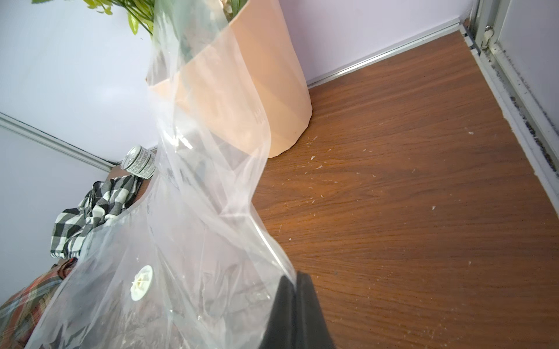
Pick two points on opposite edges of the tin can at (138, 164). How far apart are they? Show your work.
Actual size ≈ 7.4 cm
Endpoints: (134, 174), (146, 149)
Apparent size = √((146 − 134)² + (174 − 149)²) = 28 px
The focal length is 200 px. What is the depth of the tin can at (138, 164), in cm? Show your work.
Depth = focal length × actual size / apparent size = 200 × 7.4 / 28 = 52.9 cm
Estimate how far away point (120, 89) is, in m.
0.502
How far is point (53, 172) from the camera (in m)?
0.716
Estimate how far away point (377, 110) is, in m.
0.312
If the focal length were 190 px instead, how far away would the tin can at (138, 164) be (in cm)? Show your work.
Depth = focal length × actual size / apparent size = 190 × 7.4 / 28 = 50.2 cm
